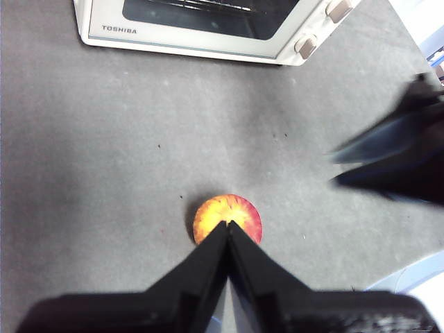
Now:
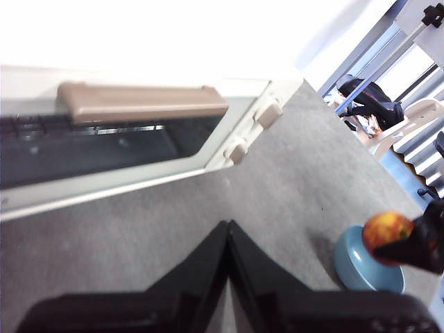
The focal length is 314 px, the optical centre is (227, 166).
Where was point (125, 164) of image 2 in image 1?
[216, 29]
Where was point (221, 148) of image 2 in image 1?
[292, 40]
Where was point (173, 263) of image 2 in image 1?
[236, 119]
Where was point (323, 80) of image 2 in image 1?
[427, 33]
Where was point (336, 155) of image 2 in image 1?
hidden
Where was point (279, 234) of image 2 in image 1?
[329, 132]
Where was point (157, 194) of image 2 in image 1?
[233, 72]
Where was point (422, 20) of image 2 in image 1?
out of view
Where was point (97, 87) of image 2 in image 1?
out of view
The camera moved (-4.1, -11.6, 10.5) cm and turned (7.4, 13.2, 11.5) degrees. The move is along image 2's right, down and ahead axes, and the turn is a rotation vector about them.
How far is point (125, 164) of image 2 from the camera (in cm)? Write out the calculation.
Same point in image 1: (216, 29)
Lens distortion: small
With the camera's turn undone = (216, 29) rotated by (-7.4, -13.2, -11.5) degrees = (121, 82)
Parallax in y = 82 - 164 = -82 px
Pixels from centre = 82 - 166 = -84 px
Depth = (focal length * move down - pixels from centre * move ahead) / parallax = (314 * (-11.6) - (-84) * 10.5) / (-82) = (-3642.4 - (-882)) / (-82) = -2760.4 / (-82) = 33.7 cm
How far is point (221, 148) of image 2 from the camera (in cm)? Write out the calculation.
Same point in image 1: (292, 40)
Lens distortion: small
With the camera's turn undone = (292, 40) rotated by (-7.4, -13.2, -11.5) degrees = (197, 83)
Parallax in y = 83 - 148 = -65 px
Pixels from centre = 83 - 166 = -83 px
Depth = (focal length * move down - pixels from centre * move ahead) / parallax = (314 * (-11.6) - (-83) * 10.5) / (-65) = (-3642.4 - (-871.5)) / (-65) = -2770.9 / (-65) = 42.6 cm
